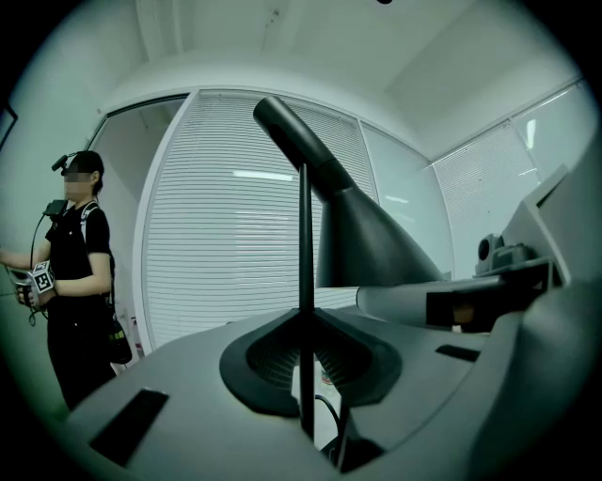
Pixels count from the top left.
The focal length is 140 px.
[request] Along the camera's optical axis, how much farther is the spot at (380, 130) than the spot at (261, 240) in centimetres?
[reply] 42.1cm farther.
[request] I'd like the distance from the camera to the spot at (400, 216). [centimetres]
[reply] Close to 87.3cm.
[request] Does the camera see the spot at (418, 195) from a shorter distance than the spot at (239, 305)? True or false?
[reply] False
